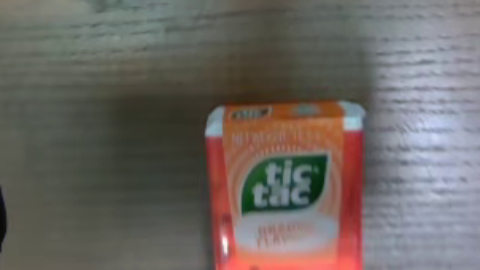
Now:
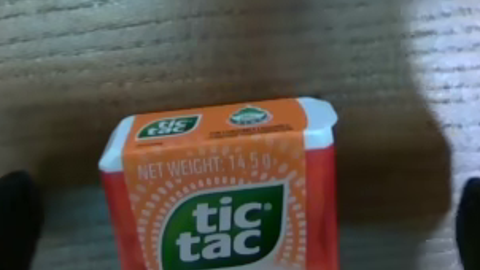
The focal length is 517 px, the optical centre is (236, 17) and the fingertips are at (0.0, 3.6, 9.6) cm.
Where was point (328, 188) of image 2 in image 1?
[357, 159]
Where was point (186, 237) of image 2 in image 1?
[259, 187]
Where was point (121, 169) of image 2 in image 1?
[221, 135]
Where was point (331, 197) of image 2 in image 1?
[359, 166]
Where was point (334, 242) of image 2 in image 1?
[359, 199]
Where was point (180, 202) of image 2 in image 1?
[257, 161]
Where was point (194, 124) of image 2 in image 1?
[267, 112]
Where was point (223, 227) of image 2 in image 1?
[284, 182]
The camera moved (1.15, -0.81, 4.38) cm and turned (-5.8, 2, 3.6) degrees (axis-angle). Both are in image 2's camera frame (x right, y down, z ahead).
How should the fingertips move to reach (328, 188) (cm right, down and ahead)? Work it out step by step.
Same point in image 1: (357, 159)
Lens distortion: small
With the camera's turn undone = (357, 159) rotated by (5.8, -2, -3.6) degrees = (343, 96)
Shift in y = 96 - 188 = -92 px
Pixels from centre = 96 - 17 = 79 px
Depth = (focal length * move down - pixels from centre * move ahead) / shift = (517 * (-0.81) - 79 * 4.38) / (-92) = (-418.77 - 346.02) / (-92) = -764.79 / (-92) = 8.3 cm
Right of the camera = (x - centre x) * depth / focal length = (328 - 236) * 8.3 / 517 = 1.5 cm
Down from the camera = (y - centre y) * depth / focal length = (188 - 17) * 8.3 / 517 = 2.7 cm
Offset = (right, down, depth) - fingertips = (1.5, 2.7, 8.3) - (0.0, 3.6, 9.6) = (1.5, -0.9, -1.3) cm
If I closed now, would that point be between the fingertips? maybe
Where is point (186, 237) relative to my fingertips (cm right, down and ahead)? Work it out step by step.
Same point in image 1: (259, 187)
Lens distortion: small
With the camera's turn undone = (259, 187) rotated by (5.8, -2, -3.6) degrees = (249, 129)
Shift in y = 129 - 237 = -108 px
Pixels from centre = 129 - 17 = 112 px
Depth = (focal length * move down - pixels from centre * move ahead) / shift = (517 * (-0.81) - 112 * 4.38) / (-108) = (-418.77 - 490.56) / (-108) = -909.33 / (-108) = 8.4 cm
Right of the camera = (x - centre x) * depth / focal length = (186 - 236) * 8.4 / 517 = -0.8 cm
Down from the camera = (y - centre y) * depth / focal length = (237 - 17) * 8.4 / 517 = 3.6 cm
Offset = (right, down, depth) - fingertips = (-0.8, 3.6, 8.4) - (0.0, 3.6, 9.6) = (-0.8, 0.0, -1.2) cm
If I closed now, would that point be between the fingertips? yes
